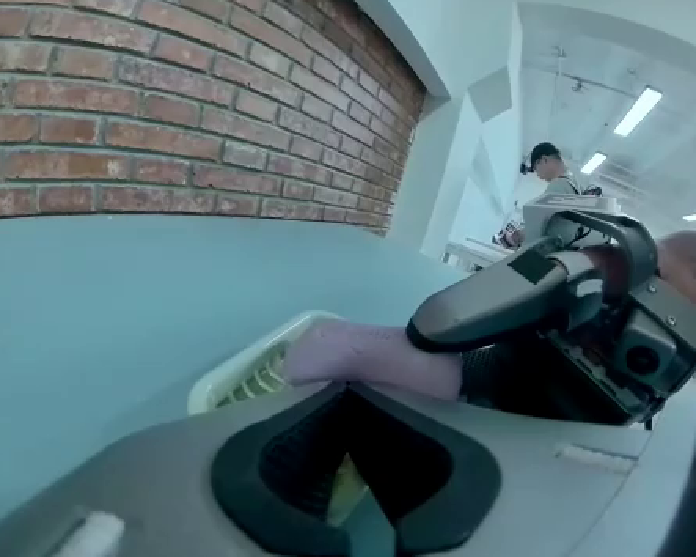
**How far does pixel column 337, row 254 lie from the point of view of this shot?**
48.4cm.

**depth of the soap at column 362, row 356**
11.7cm.

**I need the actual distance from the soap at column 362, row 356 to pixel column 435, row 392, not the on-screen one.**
4.0cm.

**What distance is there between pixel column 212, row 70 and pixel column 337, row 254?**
46.3cm.

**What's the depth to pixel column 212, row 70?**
32.8cm.

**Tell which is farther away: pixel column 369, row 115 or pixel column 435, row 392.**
Pixel column 369, row 115.

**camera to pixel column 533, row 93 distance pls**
233.8cm.

